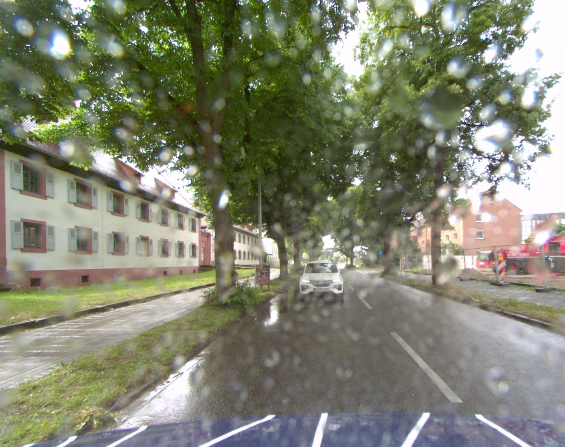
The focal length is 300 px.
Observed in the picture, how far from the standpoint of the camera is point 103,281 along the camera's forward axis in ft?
72.6

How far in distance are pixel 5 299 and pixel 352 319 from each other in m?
13.1

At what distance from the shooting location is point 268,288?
15813mm

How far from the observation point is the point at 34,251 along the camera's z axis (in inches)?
704

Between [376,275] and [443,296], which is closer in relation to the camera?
[443,296]

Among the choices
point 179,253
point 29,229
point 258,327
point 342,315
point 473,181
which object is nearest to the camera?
point 258,327

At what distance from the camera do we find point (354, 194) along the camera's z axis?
59876mm

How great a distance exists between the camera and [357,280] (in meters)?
22.0

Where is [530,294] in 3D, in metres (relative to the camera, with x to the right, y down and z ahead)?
(10.21, 2.83, 10.77)

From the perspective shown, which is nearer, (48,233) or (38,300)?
(38,300)

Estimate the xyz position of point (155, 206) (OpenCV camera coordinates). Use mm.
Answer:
(-11004, -1283, 29320)

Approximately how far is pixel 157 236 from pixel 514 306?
91.5 feet

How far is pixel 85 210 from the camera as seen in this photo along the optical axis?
2142 centimetres

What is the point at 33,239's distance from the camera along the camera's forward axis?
66.8 feet

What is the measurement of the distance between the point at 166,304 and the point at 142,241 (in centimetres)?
1742

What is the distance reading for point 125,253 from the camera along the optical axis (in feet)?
81.3

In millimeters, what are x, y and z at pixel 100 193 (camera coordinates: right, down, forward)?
(-12018, -1844, 22939)

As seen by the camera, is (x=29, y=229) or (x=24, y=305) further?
(x=29, y=229)

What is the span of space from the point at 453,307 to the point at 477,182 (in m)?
7.34

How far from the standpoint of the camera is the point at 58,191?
1966 centimetres

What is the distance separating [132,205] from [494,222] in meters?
49.0

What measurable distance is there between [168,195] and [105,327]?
2731cm

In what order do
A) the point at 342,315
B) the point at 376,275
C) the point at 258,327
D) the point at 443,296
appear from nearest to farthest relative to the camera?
the point at 258,327
the point at 342,315
the point at 443,296
the point at 376,275
